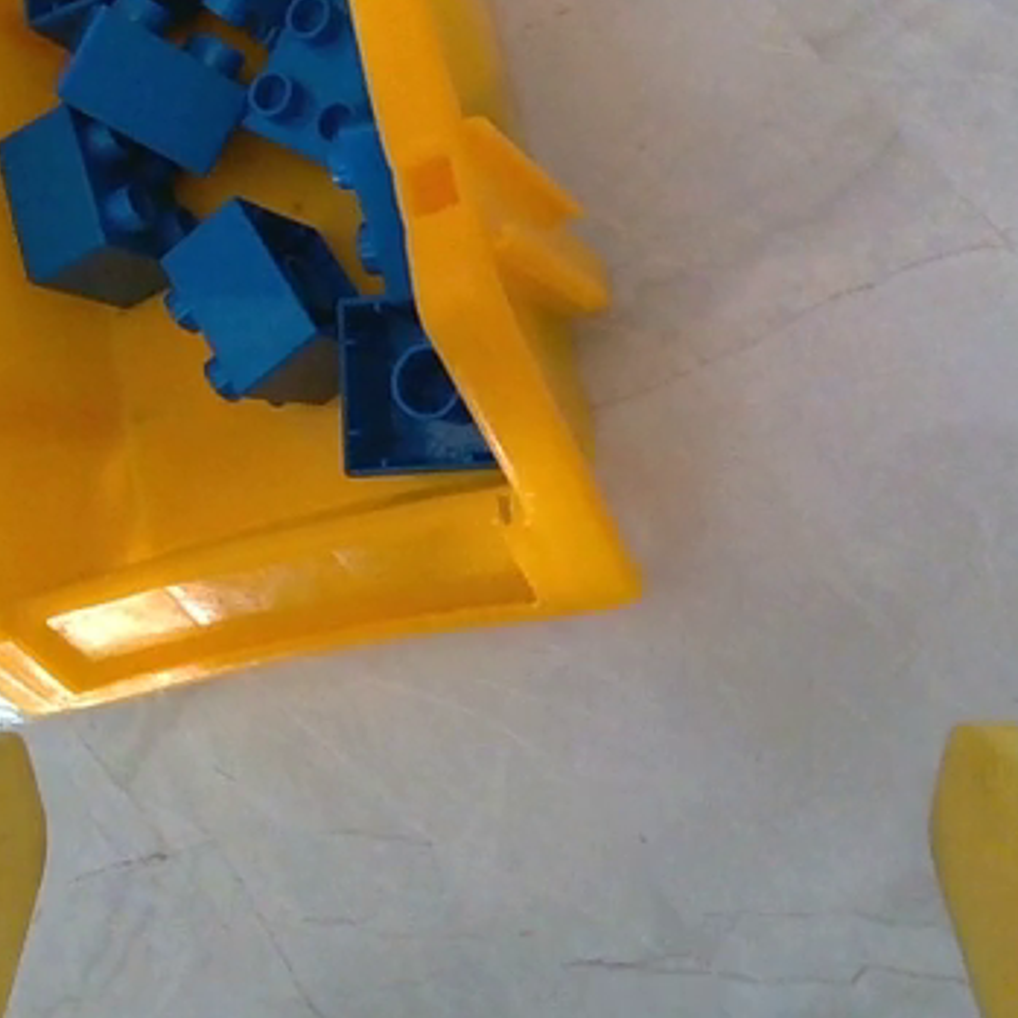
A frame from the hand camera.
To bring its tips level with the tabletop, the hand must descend 116mm.
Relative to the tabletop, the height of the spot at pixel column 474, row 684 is 0mm.
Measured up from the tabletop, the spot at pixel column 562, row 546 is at 45mm.
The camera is 205mm above the tabletop.
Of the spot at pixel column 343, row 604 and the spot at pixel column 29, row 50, the spot at pixel column 343, row 604 is higher.
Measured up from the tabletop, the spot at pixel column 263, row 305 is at 34mm.
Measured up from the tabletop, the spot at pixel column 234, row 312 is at 34mm.
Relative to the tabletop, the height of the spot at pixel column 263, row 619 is 39mm.
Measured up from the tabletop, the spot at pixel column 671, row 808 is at 0mm.
